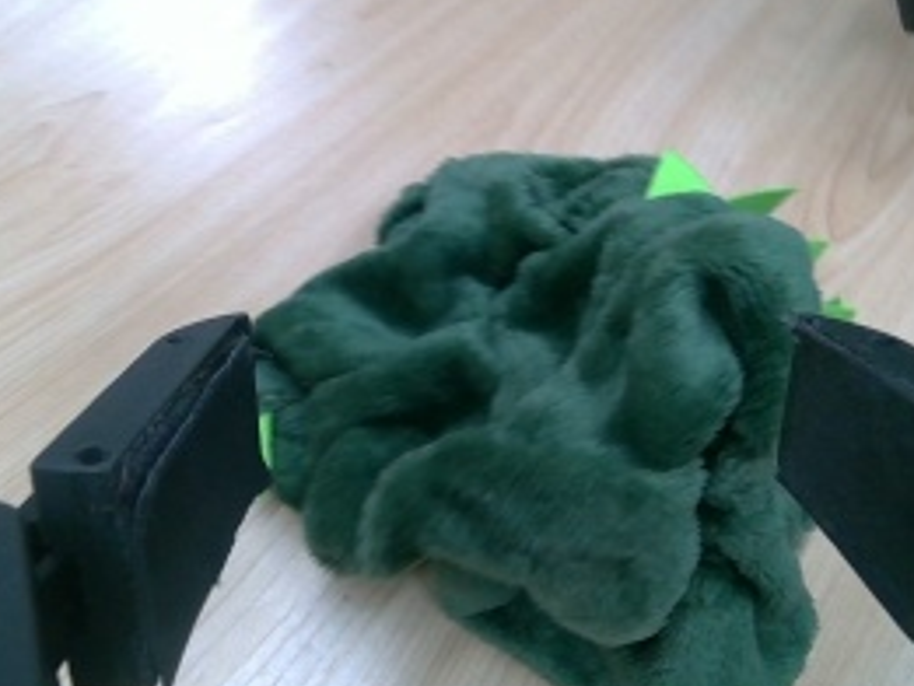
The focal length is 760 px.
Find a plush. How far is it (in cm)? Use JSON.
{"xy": [558, 425], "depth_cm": 14.6}
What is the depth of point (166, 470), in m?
0.072
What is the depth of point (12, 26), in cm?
33.8
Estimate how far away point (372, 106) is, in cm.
31.5
